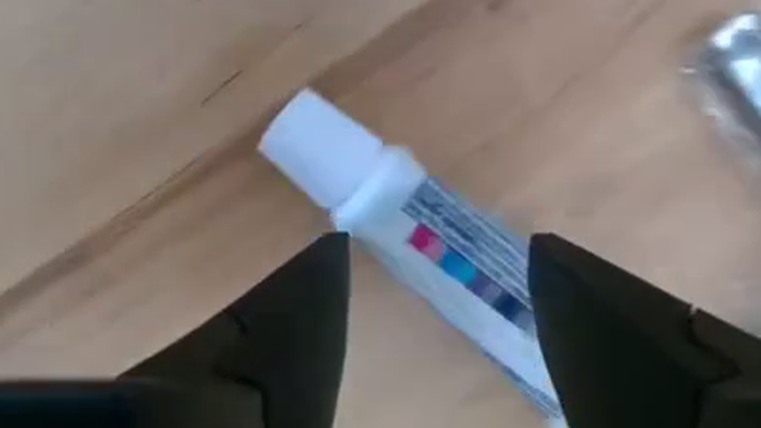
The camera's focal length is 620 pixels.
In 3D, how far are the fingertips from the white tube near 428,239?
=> 7 millimetres
